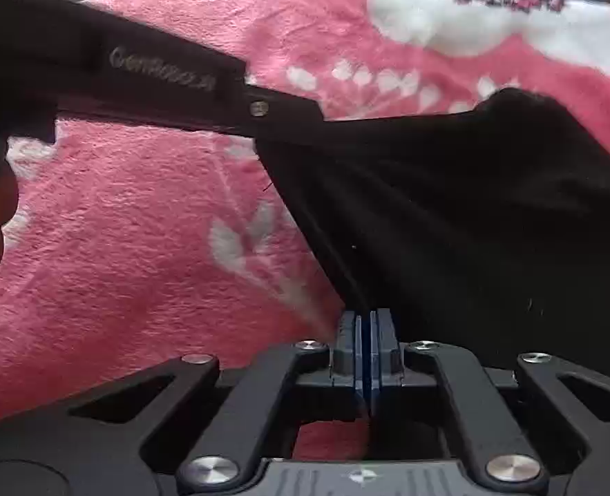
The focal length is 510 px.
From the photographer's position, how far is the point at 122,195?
206 millimetres

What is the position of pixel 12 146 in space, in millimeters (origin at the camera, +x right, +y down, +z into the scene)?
(-148, -47, 225)

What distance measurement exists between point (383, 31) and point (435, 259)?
0.17 m

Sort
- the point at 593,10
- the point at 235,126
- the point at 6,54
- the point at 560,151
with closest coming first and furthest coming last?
the point at 6,54
the point at 235,126
the point at 560,151
the point at 593,10

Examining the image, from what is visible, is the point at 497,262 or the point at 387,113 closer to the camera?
the point at 497,262

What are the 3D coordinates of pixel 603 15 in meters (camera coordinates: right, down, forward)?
(0.206, -0.160, 0.289)

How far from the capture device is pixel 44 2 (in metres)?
0.08

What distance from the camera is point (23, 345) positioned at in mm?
169

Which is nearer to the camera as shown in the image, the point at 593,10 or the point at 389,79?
the point at 389,79

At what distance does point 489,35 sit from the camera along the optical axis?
26.6 centimetres

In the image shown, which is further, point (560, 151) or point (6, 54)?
point (560, 151)

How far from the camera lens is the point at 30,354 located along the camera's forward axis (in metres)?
0.17

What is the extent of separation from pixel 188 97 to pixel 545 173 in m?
0.15

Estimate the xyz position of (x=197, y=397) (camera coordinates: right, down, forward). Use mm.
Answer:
(-18, 25, 81)

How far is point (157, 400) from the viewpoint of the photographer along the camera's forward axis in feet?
0.25

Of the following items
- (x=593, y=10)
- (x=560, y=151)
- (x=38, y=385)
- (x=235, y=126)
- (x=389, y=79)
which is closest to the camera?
(x=235, y=126)

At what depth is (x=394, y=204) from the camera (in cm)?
18.3

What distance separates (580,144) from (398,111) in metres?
0.09

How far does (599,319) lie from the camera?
0.15 m

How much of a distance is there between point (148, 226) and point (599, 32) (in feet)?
0.97

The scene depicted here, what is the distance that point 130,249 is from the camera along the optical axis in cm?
19.1

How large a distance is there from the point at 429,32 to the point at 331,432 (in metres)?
0.23

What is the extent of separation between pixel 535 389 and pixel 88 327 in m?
0.15
